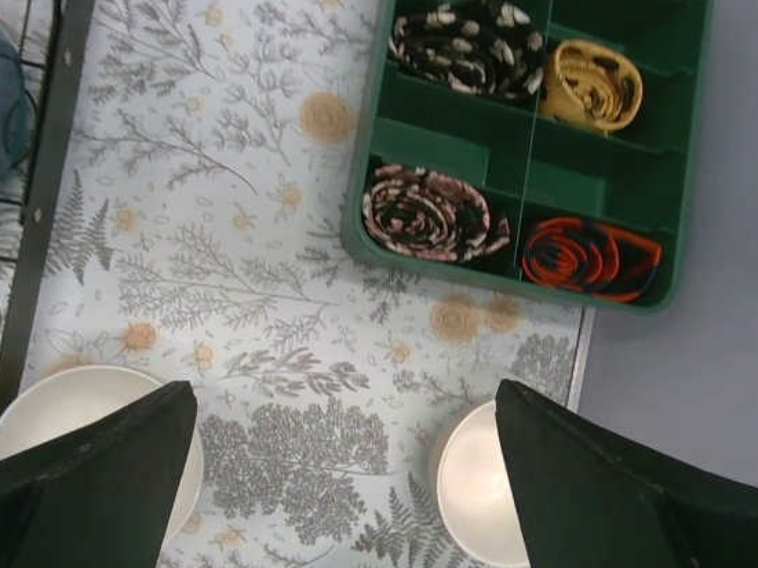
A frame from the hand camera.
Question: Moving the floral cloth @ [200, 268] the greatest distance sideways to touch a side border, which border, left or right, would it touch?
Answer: right

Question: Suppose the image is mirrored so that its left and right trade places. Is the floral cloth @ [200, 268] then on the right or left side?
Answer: right

